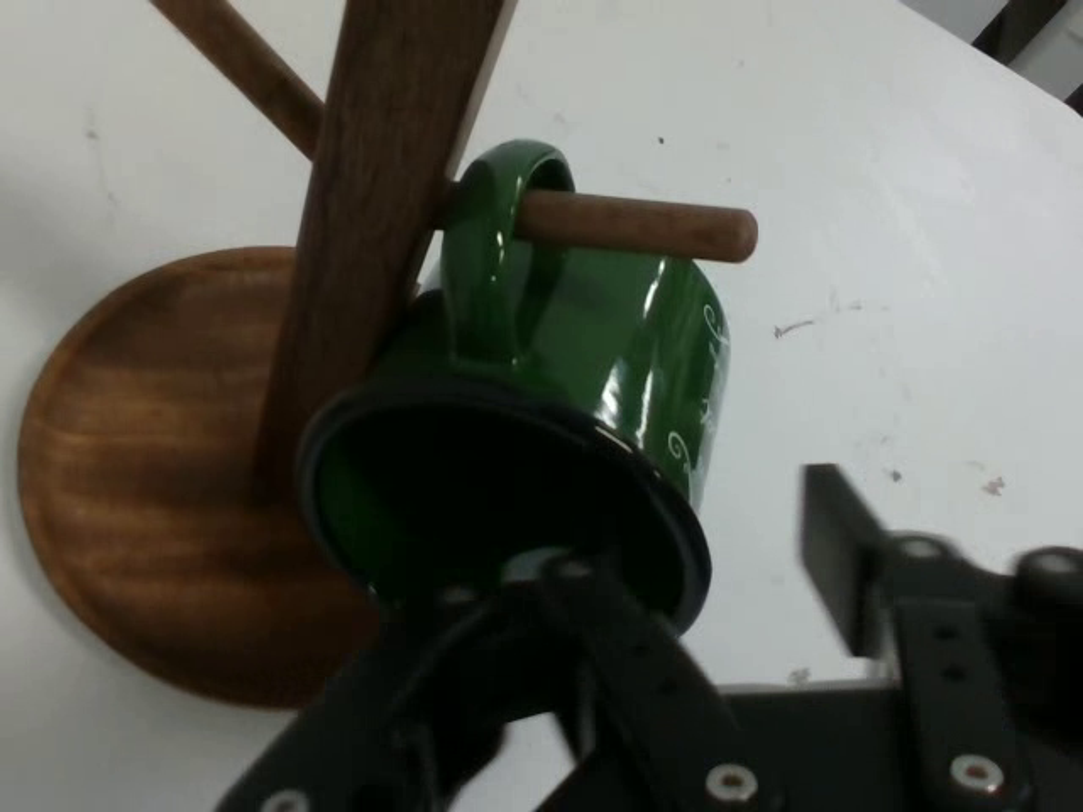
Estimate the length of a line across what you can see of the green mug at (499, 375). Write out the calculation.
Real size ~ 8.1 cm
Edges: (374, 365), (719, 395)
Size in pixels = sqrt((719 - 374)**2 + (395 - 365)**2) = 346 px
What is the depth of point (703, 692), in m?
0.107
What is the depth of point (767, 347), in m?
0.403
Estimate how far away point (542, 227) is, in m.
0.200
